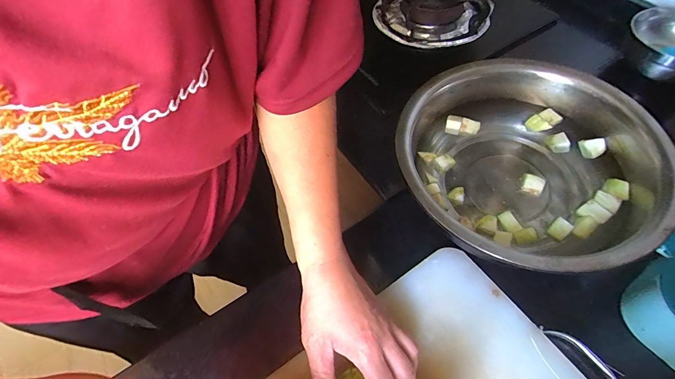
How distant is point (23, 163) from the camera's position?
0.16m

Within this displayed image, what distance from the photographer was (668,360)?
32.6 centimetres

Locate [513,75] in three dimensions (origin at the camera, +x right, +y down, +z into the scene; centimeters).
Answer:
(23.0, -14.8, 44.4)

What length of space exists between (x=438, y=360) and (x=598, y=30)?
2.239 ft

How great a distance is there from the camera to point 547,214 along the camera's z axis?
15.78 inches

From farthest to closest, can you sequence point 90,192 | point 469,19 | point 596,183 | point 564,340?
point 469,19
point 596,183
point 564,340
point 90,192

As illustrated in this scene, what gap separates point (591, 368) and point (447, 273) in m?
0.16

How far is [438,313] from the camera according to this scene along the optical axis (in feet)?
1.19

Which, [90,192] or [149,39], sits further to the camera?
[90,192]

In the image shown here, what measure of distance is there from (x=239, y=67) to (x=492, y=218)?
0.976 ft

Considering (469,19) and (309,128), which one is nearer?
(309,128)

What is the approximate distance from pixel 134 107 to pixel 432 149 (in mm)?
348

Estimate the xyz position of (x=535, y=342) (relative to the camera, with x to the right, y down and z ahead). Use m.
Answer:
(0.196, 0.152, 0.338)

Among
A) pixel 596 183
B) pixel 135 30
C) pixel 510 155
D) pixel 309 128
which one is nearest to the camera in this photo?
pixel 135 30

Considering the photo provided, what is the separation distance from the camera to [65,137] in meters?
0.16

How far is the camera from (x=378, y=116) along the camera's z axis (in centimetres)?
54.8

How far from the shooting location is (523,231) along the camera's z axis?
36.4cm

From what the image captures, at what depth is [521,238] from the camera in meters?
0.36

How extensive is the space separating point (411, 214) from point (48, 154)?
0.37 m

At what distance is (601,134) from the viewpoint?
0.41 m

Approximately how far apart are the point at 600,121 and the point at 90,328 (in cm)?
71.9

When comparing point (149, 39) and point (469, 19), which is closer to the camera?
point (149, 39)

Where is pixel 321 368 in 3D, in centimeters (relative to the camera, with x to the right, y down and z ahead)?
(-1.3, 14.9, 29.0)
